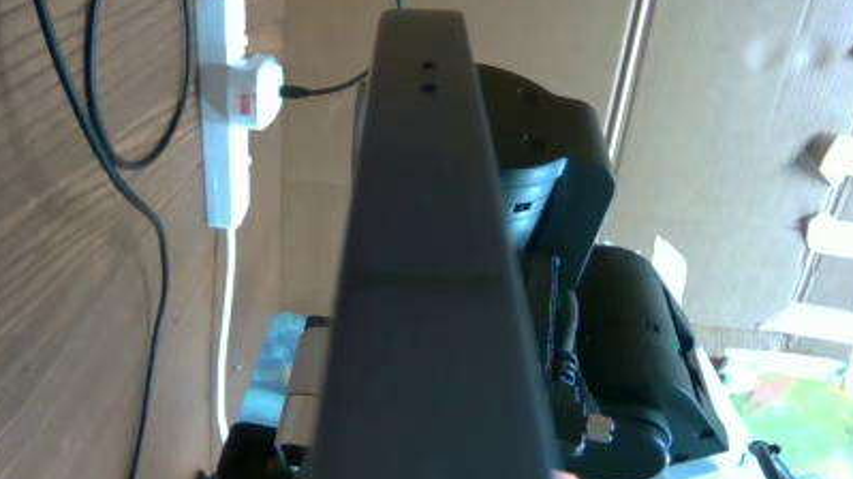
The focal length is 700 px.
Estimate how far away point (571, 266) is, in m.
0.222
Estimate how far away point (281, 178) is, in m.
0.967
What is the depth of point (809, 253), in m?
0.956
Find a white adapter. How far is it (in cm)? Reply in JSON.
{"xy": [238, 80], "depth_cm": 53.0}
